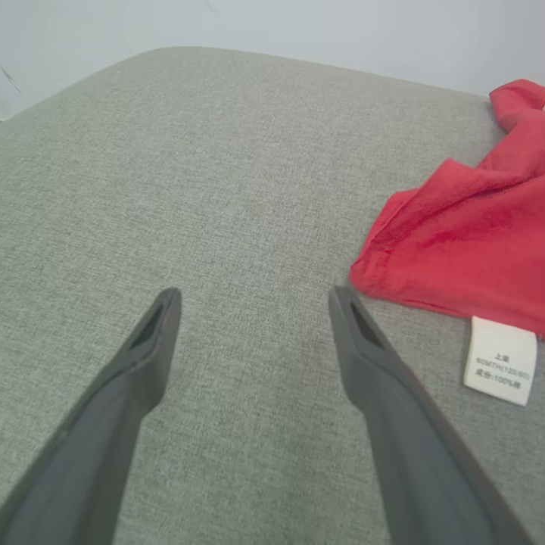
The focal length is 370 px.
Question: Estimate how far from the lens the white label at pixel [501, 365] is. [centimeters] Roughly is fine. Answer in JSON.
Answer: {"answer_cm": 15}

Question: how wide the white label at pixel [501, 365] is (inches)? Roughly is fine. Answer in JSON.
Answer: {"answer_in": 1}

